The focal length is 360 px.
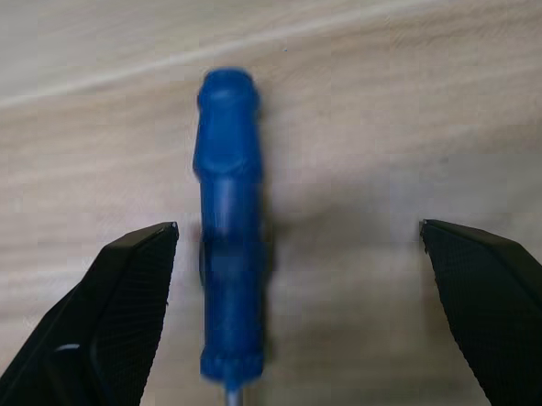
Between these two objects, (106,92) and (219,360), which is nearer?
(219,360)

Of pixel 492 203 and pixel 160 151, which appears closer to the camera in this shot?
pixel 492 203

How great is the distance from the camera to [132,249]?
76 mm

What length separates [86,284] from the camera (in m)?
0.066

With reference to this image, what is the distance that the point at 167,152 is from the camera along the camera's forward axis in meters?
0.134

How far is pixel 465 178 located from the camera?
0.112m

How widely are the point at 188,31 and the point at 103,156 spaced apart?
5.9 cm

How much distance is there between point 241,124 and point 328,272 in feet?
0.176

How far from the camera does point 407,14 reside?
12.2 cm

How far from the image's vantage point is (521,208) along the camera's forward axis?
0.109 metres

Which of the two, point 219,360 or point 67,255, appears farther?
point 67,255

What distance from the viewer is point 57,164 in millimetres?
144

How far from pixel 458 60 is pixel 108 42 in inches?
5.27

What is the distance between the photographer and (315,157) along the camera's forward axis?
0.122 meters

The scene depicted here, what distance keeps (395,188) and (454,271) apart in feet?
0.119

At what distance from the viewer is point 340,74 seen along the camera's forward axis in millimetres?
124

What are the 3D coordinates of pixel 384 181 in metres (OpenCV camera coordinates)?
(0.037, -0.007, 0.116)

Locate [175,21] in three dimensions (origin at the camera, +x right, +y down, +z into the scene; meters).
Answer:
(-0.038, -0.073, 0.142)

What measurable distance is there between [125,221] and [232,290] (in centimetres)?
5.5

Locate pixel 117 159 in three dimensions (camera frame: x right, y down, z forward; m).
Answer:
(-0.059, -0.017, 0.137)
